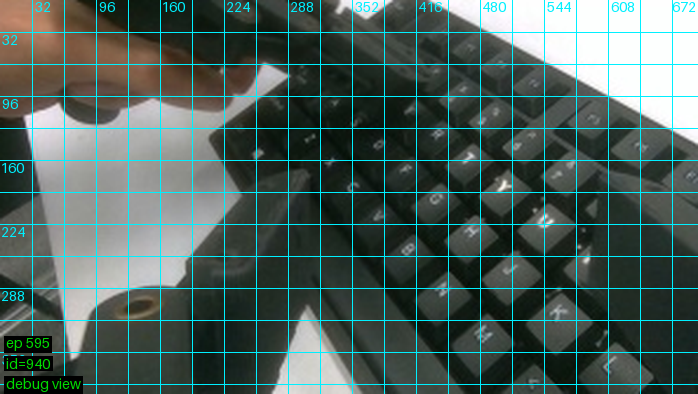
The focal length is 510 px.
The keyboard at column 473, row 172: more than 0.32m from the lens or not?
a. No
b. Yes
a. No
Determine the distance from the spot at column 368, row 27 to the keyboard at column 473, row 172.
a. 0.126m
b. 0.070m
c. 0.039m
b. 0.070m
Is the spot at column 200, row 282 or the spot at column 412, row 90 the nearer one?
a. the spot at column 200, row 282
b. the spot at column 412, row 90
a. the spot at column 200, row 282
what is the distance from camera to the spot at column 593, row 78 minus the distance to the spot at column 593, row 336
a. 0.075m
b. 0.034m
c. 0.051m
a. 0.075m
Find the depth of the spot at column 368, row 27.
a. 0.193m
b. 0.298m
a. 0.193m
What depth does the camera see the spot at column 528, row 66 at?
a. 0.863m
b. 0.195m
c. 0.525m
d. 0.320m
b. 0.195m
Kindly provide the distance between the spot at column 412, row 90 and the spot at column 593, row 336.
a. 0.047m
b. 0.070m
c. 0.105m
c. 0.105m
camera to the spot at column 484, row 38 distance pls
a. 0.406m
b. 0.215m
b. 0.215m
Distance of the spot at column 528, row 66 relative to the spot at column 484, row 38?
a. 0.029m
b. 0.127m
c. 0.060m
a. 0.029m
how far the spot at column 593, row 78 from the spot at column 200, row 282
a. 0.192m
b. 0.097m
a. 0.192m
